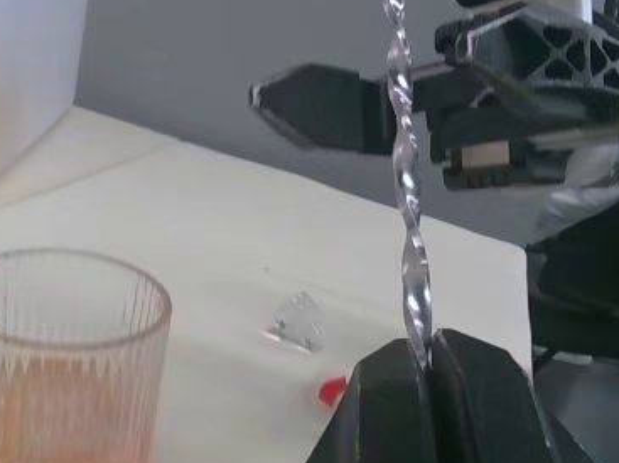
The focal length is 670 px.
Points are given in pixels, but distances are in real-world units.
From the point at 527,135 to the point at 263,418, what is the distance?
7.79 inches

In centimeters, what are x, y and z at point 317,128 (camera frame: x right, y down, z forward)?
(0.3, -3.4, 22.4)

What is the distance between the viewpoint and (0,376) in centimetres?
20.8

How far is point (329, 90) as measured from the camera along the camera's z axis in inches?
8.88

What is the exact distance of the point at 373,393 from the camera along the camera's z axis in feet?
0.234

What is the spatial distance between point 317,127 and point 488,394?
16.4 cm

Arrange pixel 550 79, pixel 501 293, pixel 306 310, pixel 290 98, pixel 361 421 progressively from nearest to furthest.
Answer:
pixel 361 421, pixel 550 79, pixel 290 98, pixel 306 310, pixel 501 293

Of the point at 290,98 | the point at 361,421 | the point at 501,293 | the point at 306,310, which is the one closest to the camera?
the point at 361,421

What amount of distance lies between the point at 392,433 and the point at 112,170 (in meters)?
0.614

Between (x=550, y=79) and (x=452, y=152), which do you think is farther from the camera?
(x=452, y=152)

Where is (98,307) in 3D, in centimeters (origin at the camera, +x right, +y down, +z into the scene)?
(-7.9, 2.9, 25.7)

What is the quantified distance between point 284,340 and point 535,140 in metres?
0.232

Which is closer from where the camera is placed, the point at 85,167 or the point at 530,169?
the point at 530,169

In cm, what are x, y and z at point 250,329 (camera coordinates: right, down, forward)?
(-3.6, 6.2, 41.9)

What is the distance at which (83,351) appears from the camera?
203 millimetres

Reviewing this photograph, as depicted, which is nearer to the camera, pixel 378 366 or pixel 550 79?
pixel 378 366

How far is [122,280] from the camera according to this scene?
0.260 metres

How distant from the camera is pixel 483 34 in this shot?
156mm

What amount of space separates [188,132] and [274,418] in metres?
0.521

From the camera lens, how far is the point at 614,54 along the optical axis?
0.628 feet

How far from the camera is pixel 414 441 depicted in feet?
0.209

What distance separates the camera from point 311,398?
361mm

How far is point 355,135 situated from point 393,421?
6.99 inches
